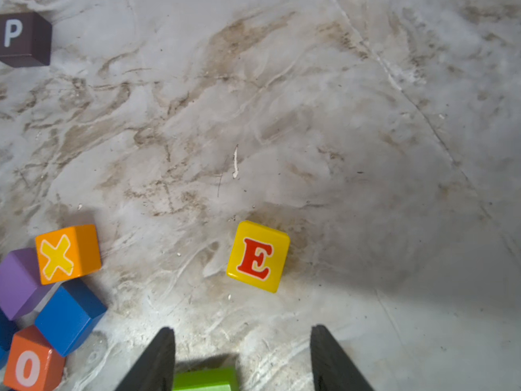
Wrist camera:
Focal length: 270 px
(1) To aim at the block @ 260,244, where should the TCP go, across and up or down (inches)?
Solution: Right by 0.3 inches / up by 0.0 inches.
(2) How far is the block @ 260,244 beyond where the jaws currently end, along the gripper axis (inches)?
Solution: 2.0 inches.
